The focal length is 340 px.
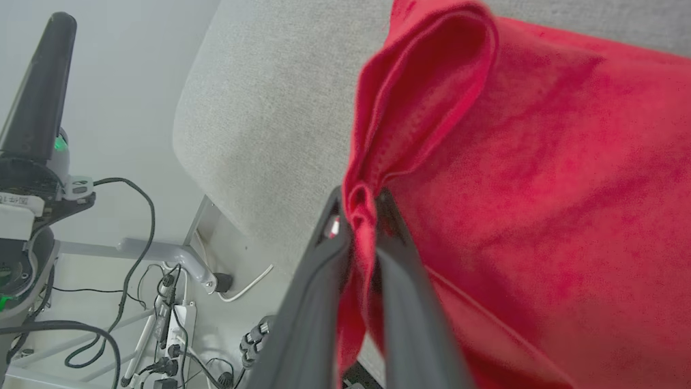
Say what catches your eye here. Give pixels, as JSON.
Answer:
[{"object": "garment", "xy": [571, 206]}]

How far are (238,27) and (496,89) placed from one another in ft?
1.149

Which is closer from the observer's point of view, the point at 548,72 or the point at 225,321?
the point at 548,72

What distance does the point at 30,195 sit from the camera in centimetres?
18.7

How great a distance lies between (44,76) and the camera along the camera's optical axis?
0.184 metres

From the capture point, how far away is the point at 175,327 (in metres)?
1.069

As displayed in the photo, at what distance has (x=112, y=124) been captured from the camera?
73.0cm

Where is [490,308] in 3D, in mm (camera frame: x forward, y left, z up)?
(150, -66, -51)

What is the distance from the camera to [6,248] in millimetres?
204

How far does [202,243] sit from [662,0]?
1.133 m

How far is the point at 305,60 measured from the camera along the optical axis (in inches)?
11.11

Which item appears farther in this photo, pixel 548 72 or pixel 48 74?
pixel 48 74

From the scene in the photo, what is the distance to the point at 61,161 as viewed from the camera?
207mm

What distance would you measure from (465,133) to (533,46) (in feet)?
0.160

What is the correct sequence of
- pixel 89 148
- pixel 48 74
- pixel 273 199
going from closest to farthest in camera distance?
1. pixel 48 74
2. pixel 273 199
3. pixel 89 148

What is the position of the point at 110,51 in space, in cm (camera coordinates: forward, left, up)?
(61.5, 44.3, 26.9)

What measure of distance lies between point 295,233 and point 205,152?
20.1 cm

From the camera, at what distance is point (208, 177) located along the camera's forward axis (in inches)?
15.34
